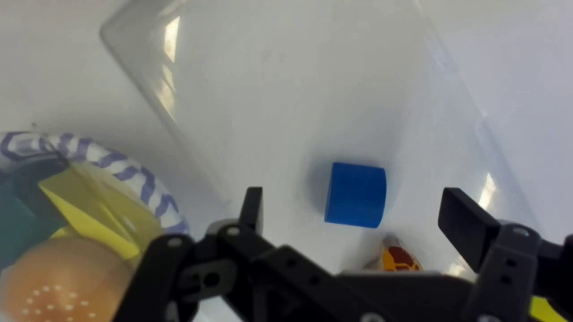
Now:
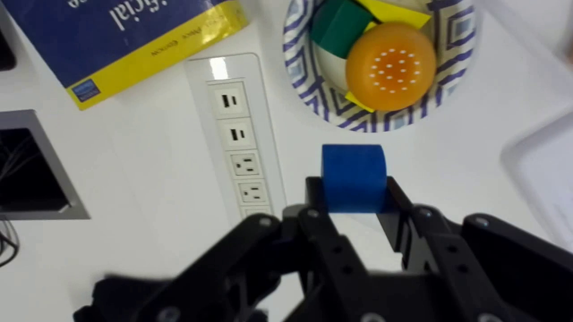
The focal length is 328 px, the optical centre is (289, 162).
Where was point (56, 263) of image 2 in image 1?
out of view
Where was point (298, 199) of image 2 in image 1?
out of view
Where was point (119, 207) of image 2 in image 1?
out of view
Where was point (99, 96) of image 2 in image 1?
out of view
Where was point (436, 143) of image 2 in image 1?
out of view
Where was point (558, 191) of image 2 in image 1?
out of view
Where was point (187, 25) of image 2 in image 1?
out of view
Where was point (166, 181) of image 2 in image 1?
out of view
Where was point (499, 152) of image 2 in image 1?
out of view
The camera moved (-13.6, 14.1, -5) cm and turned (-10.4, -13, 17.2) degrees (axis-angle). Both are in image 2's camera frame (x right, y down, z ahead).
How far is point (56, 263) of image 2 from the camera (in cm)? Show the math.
Match in image 1: out of view, so can't triangulate
Depth ≈ 51.0 cm
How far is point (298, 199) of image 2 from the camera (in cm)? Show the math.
Match in image 1: out of view, so can't triangulate
Depth ≈ 38.4 cm
